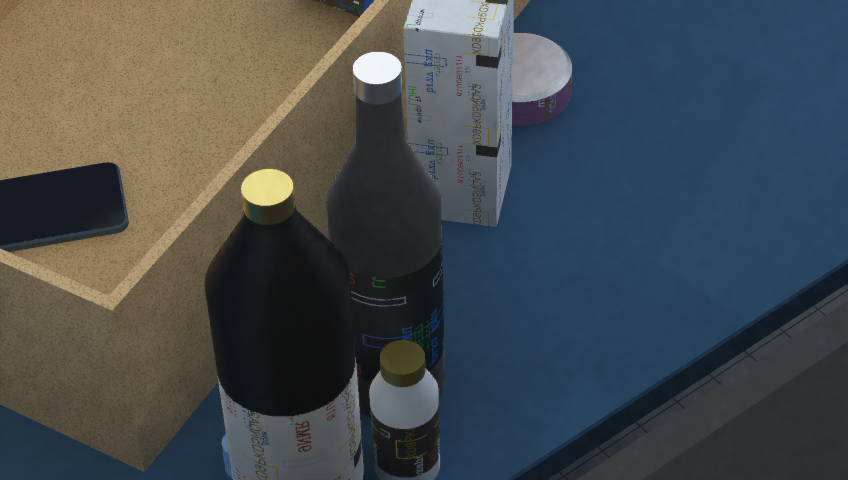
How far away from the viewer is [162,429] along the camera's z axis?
1407 mm

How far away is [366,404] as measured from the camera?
4.682 feet

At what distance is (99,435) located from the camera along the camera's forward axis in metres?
1.404

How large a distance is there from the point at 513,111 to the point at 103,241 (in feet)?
1.131

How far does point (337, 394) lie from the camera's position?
124.8 centimetres

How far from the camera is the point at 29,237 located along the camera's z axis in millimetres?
1551

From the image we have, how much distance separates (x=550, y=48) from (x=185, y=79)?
0.307 metres

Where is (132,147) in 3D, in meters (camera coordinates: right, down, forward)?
(-0.237, -0.075, 1.630)

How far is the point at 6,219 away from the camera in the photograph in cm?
156.5

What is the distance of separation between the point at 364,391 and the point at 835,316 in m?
0.450

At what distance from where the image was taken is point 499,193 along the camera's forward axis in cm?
155.4

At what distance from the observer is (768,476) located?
108.0 centimetres

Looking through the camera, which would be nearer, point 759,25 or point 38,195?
point 38,195

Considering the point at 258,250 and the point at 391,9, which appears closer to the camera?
the point at 258,250

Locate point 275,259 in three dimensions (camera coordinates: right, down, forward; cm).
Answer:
(-8.6, 1.1, 116.9)

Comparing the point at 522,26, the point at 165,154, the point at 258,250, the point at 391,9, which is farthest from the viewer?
the point at 522,26

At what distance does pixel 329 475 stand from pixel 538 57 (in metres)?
0.490
